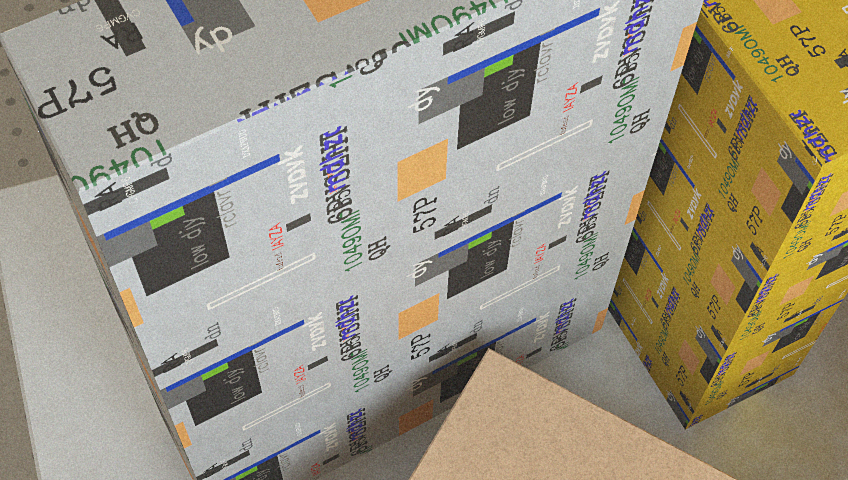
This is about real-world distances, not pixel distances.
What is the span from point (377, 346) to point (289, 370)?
0.04 metres

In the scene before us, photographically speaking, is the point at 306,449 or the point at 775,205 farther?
the point at 306,449

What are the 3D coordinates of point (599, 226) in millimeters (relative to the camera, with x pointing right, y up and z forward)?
(71, 5, 537)

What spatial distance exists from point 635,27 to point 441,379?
0.22 m

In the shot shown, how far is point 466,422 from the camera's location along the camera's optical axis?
1.732ft

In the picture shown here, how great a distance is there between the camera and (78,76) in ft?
1.16

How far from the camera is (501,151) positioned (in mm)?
439

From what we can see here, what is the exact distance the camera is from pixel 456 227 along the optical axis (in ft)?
1.54

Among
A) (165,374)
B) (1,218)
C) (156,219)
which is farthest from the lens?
(1,218)

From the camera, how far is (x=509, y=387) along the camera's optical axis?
1.757ft

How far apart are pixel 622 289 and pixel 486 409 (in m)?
0.12

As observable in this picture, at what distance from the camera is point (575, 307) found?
60.1 centimetres

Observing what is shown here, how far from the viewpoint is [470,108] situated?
1.330ft

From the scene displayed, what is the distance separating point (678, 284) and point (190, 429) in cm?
21.2

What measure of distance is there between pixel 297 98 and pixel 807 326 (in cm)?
30.6

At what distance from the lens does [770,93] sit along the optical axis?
433mm

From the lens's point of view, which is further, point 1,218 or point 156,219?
point 1,218

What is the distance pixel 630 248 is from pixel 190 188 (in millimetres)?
279

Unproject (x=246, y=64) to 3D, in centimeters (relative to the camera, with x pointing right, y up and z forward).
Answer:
(-4.8, 4.7, 35.6)

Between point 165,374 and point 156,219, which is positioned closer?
point 156,219

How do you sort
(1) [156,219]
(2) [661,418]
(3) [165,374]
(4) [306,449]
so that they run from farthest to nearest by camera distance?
(2) [661,418] > (4) [306,449] > (3) [165,374] > (1) [156,219]

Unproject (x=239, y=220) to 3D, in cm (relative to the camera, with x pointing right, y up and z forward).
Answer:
(-5.4, 0.6, 38.8)

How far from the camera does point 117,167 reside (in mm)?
340
